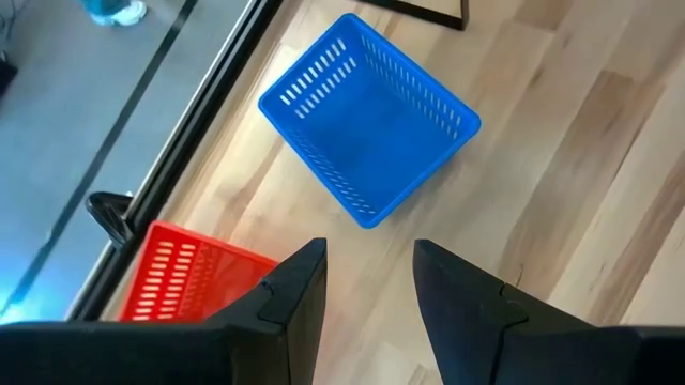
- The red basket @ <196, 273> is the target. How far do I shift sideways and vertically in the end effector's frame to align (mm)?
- Aligning the claw with the red basket @ <196, 273> in the end effector's frame takes 162 mm left and 139 mm down.
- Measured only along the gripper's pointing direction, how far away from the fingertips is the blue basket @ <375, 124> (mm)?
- Around 230 mm forward.
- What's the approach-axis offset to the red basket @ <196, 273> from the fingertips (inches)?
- The red basket @ <196, 273> is 8.1 in ahead.
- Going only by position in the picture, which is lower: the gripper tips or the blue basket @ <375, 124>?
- In the picture, the gripper tips appear lower than the blue basket @ <375, 124>.
